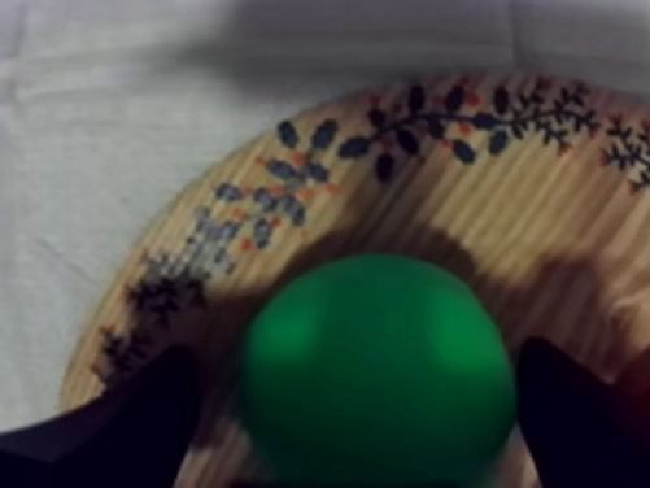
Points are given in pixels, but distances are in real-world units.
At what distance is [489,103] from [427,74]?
2.0 centimetres

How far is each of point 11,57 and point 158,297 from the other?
0.339 ft

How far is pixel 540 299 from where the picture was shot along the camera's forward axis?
13.9 centimetres

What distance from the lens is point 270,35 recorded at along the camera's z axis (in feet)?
0.457

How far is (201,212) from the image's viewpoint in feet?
0.448

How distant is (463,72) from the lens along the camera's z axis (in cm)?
13.5

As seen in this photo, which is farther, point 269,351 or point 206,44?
point 206,44

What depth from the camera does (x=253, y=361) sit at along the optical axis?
0.343ft

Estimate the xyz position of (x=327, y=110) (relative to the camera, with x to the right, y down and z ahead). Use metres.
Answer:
(0.000, -0.036, 0.134)

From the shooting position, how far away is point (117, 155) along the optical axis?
14.5cm

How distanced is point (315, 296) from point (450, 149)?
0.201 feet

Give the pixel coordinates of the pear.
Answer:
(375,371)

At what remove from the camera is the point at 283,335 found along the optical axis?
10.1 cm

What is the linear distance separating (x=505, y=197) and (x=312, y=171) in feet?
0.179

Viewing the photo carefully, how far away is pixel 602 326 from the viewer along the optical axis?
13.9 centimetres

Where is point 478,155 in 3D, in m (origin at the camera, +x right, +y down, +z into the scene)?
(0.042, -0.025, 0.134)

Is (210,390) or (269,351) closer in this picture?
(269,351)
